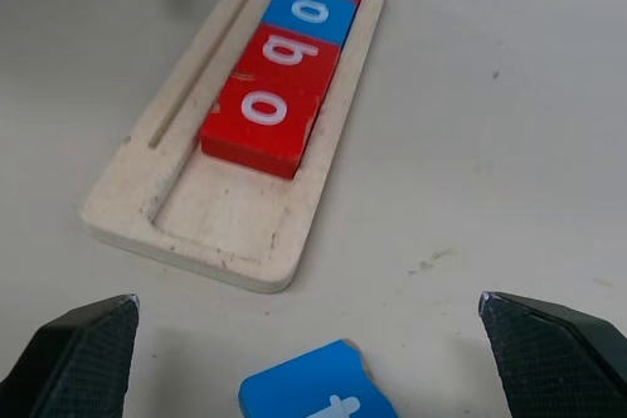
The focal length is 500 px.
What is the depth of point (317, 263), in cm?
14.5
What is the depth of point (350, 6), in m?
0.199
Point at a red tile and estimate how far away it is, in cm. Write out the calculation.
Position in the image: (258, 125)
Opposite edges: (215, 105), (307, 139)
Apparent span = sqrt((307 - 215)**2 + (139 - 105)**2) = 98 px
Actual span ~ 3.2 cm
Distance = focal length * actual span / apparent span = 500 * 3.2 / 98 = 16.3 cm
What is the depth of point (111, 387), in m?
0.085
